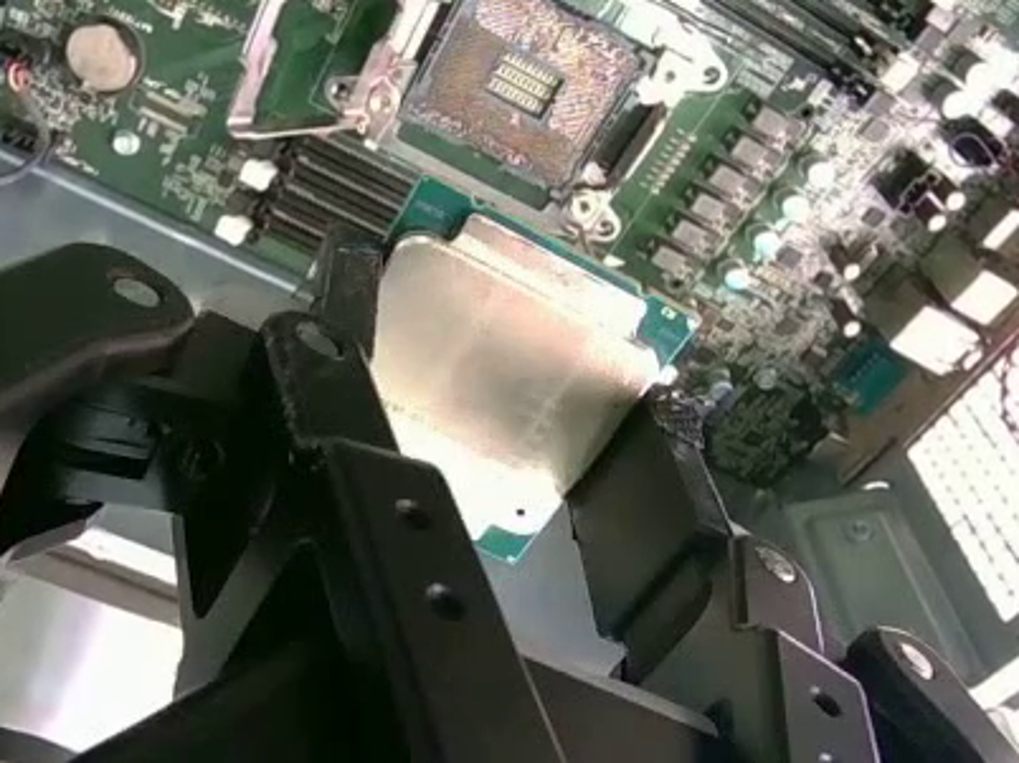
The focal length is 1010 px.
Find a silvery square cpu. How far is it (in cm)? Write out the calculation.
Position in the image: (508, 381)
Endpoints: (388, 261), (601, 445)
Apparent size = √((601 − 388)² + (445 − 261)²) = 281 px
Physical size ≈ 4.2 cm
Distance = focal length × physical size / apparent size = 1010 × 4.2 / 281 = 15.1 cm
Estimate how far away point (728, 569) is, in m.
0.117
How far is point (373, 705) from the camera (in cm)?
7.3
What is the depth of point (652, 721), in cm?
9.1
